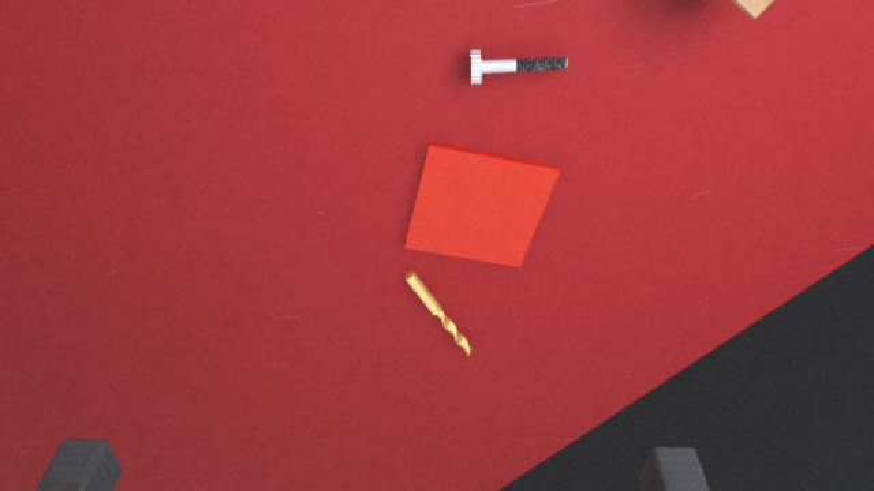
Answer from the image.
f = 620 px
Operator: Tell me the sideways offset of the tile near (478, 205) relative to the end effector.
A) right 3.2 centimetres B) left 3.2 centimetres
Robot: A)
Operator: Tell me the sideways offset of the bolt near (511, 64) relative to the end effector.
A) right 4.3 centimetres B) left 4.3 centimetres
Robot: A)
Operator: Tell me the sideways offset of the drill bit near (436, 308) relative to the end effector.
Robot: right 1.0 centimetres
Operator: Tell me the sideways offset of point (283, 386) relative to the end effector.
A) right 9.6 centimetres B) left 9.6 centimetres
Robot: B)
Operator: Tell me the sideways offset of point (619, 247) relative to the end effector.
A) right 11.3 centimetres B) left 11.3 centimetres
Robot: A)
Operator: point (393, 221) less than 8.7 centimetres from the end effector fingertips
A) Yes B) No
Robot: B)
